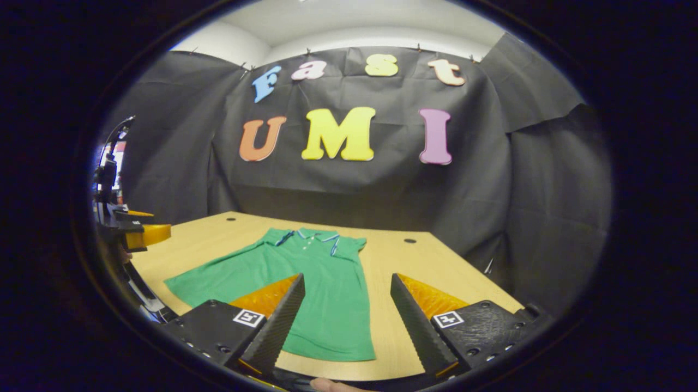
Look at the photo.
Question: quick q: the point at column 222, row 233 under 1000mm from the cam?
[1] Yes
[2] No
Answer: [1]

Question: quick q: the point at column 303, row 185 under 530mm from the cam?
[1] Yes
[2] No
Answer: [2]

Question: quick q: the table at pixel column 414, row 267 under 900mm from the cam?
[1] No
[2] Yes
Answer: [2]

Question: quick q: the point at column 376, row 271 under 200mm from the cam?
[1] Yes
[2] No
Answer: [2]

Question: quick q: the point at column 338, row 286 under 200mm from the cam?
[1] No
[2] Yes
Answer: [1]

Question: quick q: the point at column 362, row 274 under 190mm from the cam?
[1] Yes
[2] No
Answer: [2]

